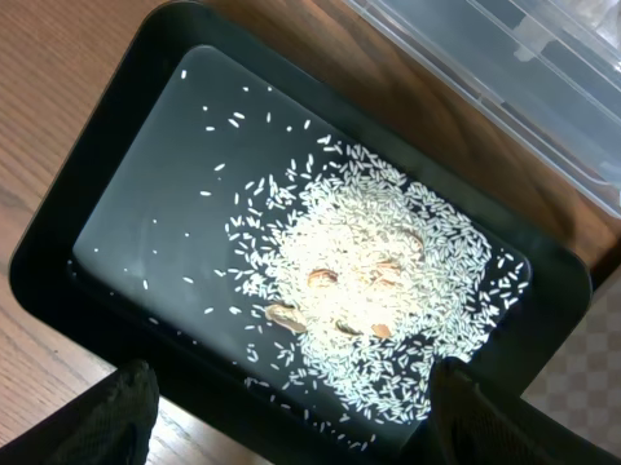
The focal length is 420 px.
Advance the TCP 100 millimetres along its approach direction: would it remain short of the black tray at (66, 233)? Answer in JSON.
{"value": true}
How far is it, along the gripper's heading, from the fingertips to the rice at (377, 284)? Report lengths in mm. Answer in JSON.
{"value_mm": 146}
